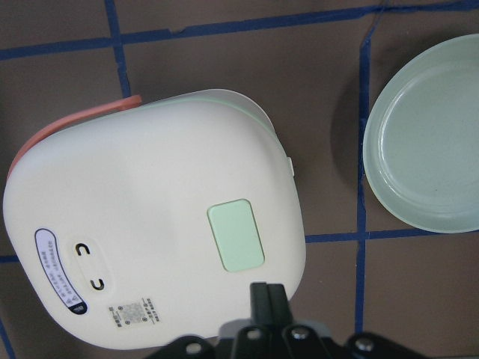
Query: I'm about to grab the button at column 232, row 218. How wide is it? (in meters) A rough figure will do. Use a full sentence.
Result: The breadth of the button at column 232, row 218 is about 0.03 meters.
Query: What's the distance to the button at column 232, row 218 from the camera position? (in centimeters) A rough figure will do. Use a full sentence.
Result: Measured from the camera, the button at column 232, row 218 is 21 centimeters away.
